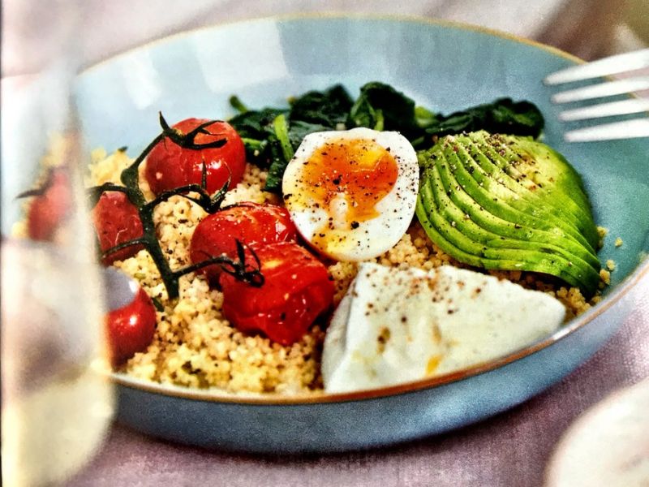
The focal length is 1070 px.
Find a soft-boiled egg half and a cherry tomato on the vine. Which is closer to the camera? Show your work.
Soft-boiled egg half: pixel (352, 191), depth: about 41.4 cm
Cherry tomato on the vine: pixel (279, 294), depth: about 36.4 cm
Comparison: 36.4 < 41.4
Answer: cherry tomato on the vine
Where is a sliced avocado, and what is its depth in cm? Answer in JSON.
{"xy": [509, 207], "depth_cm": 39.4}
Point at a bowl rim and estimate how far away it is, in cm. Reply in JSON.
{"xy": [390, 389], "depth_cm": 31.9}
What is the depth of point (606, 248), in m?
0.411
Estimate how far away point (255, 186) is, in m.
0.447
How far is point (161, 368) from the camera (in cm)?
36.4
